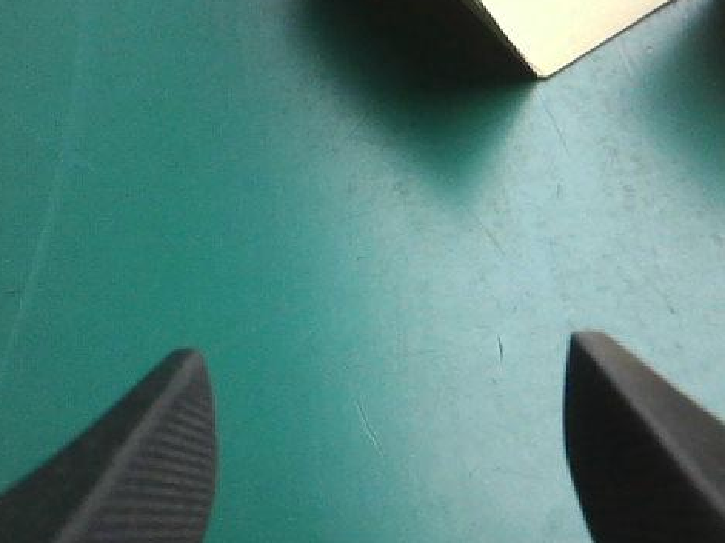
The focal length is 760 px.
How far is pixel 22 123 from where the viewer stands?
341 millimetres

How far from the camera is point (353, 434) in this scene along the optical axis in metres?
0.268

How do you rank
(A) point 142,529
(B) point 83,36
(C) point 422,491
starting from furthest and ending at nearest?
(B) point 83,36 > (C) point 422,491 > (A) point 142,529

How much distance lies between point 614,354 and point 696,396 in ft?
0.565

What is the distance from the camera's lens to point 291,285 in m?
0.293

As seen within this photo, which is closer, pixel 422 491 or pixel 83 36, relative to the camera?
pixel 422 491

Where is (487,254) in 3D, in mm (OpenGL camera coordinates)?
(47, 6, -288)

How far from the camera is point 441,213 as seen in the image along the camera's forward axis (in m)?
0.297

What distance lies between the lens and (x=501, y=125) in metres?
0.310

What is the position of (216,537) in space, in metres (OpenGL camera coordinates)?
(-0.047, -0.086, -0.260)

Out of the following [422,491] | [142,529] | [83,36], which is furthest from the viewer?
[83,36]

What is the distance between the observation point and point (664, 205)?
0.288 metres

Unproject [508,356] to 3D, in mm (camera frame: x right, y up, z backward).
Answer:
(52, -30, -272)

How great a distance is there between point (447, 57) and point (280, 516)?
0.197 meters

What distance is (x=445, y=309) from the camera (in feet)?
0.923

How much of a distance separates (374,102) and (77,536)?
0.268 metres

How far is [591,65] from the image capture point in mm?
317

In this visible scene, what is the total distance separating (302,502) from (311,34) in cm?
20.1

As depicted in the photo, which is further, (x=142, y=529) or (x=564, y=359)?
(x=564, y=359)

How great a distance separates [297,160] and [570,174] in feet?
0.364

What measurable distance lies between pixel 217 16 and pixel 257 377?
178 mm

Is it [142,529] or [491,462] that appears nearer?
[142,529]

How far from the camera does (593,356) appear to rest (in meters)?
0.107
